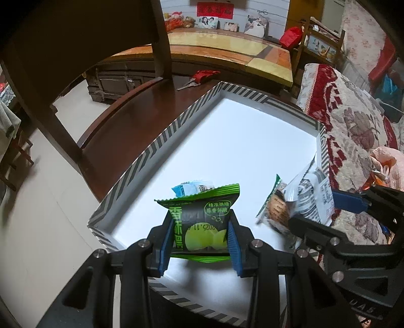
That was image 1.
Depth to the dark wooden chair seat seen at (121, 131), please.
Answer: around 25.0 cm
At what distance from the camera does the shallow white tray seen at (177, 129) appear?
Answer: around 21.0 cm
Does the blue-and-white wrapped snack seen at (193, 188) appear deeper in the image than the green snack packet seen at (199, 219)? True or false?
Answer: true
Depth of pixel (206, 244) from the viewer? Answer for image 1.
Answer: around 9.4 cm
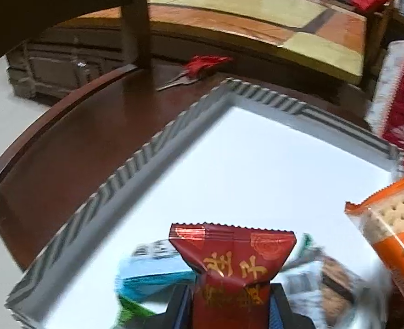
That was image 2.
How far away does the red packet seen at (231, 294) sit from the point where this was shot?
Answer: around 9.2 cm
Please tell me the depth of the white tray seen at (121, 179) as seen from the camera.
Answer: around 22.3 cm
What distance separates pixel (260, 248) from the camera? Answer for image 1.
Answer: around 7.1 cm
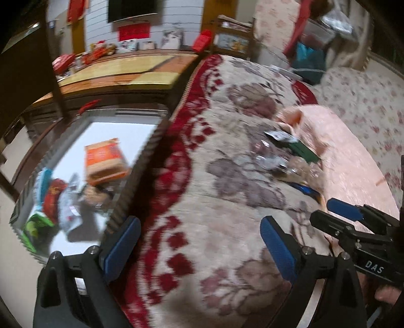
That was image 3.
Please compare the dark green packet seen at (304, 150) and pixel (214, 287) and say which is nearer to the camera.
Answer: pixel (214, 287)
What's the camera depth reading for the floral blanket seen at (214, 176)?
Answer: around 24.8 cm
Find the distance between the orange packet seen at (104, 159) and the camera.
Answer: around 18.9 cm
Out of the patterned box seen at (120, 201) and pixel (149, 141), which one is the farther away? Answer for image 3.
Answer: pixel (149, 141)
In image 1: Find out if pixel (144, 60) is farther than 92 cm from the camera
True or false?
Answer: false
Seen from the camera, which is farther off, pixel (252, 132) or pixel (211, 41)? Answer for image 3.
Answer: pixel (211, 41)
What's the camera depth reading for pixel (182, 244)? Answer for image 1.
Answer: around 9.5 cm
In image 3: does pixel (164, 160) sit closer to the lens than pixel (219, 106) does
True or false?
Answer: true
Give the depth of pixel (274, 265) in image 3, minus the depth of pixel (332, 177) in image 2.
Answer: -10.1 cm
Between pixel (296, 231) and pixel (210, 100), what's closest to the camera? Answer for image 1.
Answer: pixel (296, 231)
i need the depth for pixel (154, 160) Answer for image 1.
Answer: around 19.5 cm
